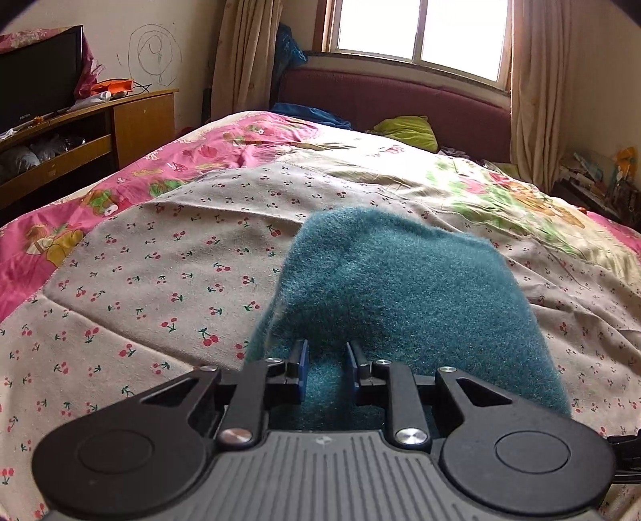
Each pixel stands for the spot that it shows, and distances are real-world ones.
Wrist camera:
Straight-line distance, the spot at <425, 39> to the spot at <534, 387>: two hundred thirty-nine centimetres.
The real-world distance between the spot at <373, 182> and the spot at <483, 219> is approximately twenty-one centimetres.
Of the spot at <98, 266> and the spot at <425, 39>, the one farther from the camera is the spot at <425, 39>.
